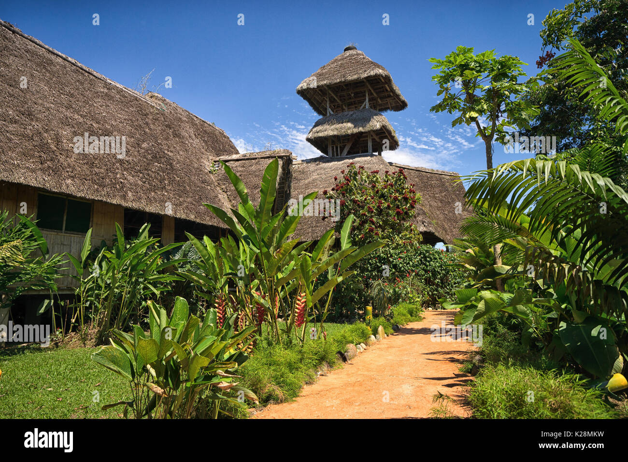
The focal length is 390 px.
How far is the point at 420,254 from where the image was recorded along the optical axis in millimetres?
11523

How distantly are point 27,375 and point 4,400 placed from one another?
3.27ft

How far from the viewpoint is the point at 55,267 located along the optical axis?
23.3ft

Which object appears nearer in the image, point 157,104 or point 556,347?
point 556,347

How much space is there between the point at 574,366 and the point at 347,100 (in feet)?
52.7

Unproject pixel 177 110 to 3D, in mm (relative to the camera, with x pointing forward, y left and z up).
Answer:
(13805, 4909, 4303)

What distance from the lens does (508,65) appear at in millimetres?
7031

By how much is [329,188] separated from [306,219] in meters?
1.92

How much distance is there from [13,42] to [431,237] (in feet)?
47.2

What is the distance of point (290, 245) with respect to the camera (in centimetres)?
458

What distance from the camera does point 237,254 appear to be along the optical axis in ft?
16.2

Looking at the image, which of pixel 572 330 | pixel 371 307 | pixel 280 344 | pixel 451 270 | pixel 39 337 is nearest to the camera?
pixel 572 330

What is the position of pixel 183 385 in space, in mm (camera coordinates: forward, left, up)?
(2775, 942, -1112)

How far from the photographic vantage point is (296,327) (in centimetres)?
541

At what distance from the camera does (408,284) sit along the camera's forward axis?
10461mm

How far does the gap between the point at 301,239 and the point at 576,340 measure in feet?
31.6

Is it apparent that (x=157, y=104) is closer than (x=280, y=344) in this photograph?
No

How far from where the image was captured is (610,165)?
3.85 m

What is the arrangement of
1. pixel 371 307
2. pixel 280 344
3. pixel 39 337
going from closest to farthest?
pixel 280 344 < pixel 39 337 < pixel 371 307

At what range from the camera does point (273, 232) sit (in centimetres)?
462

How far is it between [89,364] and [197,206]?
5.23 m

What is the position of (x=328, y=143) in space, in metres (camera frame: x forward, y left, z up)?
(17.94, -0.66, 4.06)

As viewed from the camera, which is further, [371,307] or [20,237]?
[371,307]
